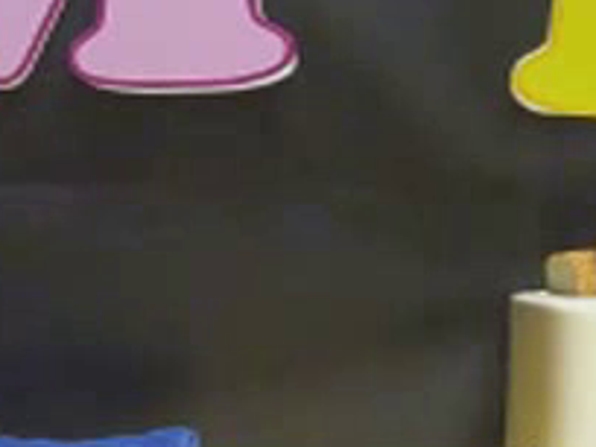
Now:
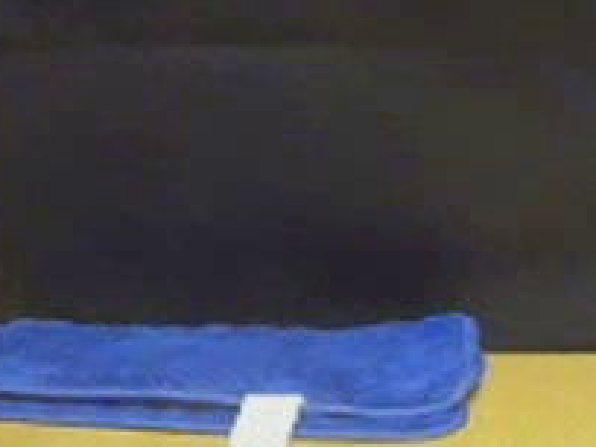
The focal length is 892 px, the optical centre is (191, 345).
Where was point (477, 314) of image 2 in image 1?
[199, 427]
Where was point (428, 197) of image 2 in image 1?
[143, 320]
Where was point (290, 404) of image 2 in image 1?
out of view
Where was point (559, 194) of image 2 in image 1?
[268, 315]
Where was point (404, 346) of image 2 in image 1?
out of view
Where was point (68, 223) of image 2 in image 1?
out of view
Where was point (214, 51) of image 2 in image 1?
out of view
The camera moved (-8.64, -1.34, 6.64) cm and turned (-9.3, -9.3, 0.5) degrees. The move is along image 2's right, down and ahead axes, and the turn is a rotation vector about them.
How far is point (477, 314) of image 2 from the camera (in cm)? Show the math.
Same point in image 1: (199, 427)
Lens distortion: too large to triangulate
Estimated depth ≈ 59.1 cm
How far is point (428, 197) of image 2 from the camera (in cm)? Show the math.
Same point in image 1: (143, 320)
Lens distortion: too large to triangulate
Estimated depth ≈ 55.8 cm
